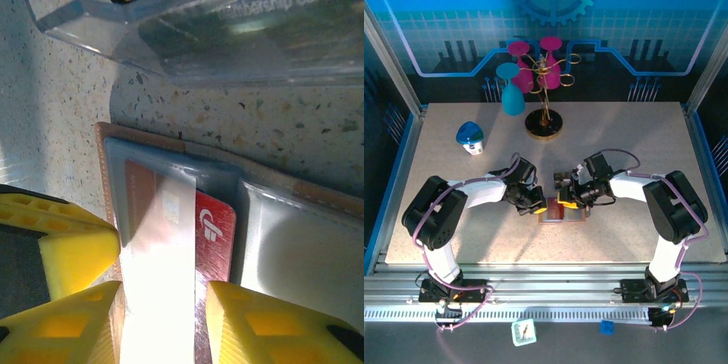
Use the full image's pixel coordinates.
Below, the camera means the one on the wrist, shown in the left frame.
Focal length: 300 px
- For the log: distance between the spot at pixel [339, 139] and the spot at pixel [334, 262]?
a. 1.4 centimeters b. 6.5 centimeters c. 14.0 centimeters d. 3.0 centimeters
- d.
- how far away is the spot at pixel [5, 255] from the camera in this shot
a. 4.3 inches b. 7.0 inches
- a.
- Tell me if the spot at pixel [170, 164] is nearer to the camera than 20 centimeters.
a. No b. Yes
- b.
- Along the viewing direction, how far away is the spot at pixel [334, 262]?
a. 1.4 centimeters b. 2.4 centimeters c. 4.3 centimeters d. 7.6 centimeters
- d.
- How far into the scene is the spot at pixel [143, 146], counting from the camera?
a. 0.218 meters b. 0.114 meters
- b.
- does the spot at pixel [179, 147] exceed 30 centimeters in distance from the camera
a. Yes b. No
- b.
